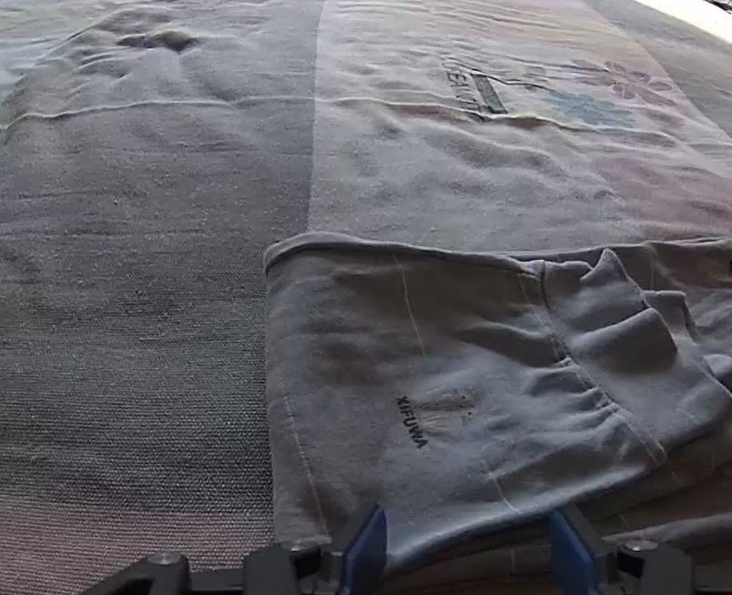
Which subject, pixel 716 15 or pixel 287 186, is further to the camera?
pixel 716 15

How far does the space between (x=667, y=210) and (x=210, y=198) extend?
25.3 cm

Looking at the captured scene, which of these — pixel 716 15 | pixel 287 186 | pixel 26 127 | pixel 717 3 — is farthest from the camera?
pixel 717 3

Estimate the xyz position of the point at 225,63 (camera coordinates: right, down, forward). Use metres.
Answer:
(-0.109, -0.175, 0.424)

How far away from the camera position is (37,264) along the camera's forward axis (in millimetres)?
250

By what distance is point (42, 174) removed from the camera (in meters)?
0.304

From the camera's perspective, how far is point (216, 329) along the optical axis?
228 millimetres

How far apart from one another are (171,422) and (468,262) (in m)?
0.123

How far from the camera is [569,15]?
656 millimetres

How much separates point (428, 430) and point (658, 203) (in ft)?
0.759

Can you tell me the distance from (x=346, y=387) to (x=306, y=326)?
0.095 feet

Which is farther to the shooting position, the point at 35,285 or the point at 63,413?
the point at 35,285

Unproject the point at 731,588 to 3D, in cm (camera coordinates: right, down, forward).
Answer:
(5.9, 4.7, 7.8)

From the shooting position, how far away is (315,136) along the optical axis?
1.113 ft

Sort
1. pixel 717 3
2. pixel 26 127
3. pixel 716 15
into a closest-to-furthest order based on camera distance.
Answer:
1. pixel 26 127
2. pixel 716 15
3. pixel 717 3

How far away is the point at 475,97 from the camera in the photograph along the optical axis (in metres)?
0.413

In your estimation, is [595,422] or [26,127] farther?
[26,127]

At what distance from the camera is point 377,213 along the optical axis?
286 millimetres

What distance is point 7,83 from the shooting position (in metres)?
0.406

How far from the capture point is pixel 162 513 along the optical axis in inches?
6.75

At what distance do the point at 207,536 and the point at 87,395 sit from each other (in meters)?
0.072

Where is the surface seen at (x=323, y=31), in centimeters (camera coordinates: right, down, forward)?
(-4.3, -23.2, 49.6)

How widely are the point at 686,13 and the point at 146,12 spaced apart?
2.840ft
